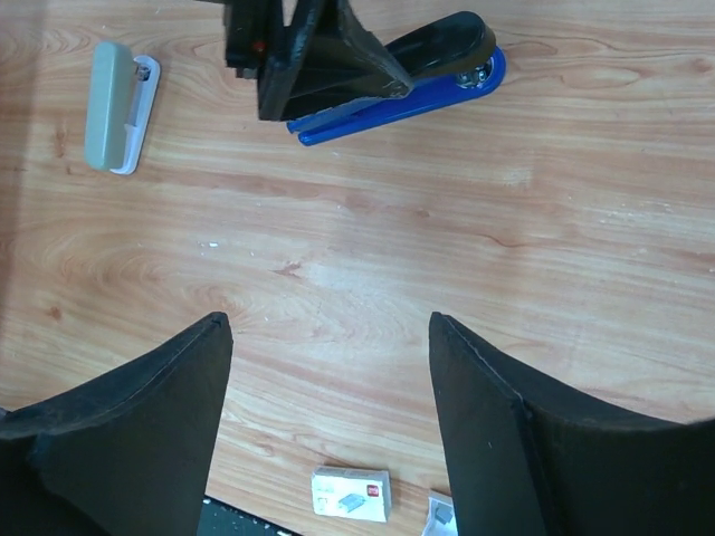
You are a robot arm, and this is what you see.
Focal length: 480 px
**Distance of pixel (205,79) from the lens? (in centimetres)**
40.0 cm

**Distance of pixel (618,235) from the lens? (in centimetres)**
30.5 cm

**Distance of pixel (512,438) from the lens? (in centimetres)**
7.9 cm

**Distance of pixel (322,299) from the lens? (in centimetres)**
36.7 cm

**Distance of pixel (489,80) from the lens? (in centimetres)**
31.7 cm

**Distance of pixel (635,256) from the lens? (in centimetres)**
30.2 cm

**So how far is pixel (322,299) from pixel (618,235)? (in centimetres)**
20.4 cm

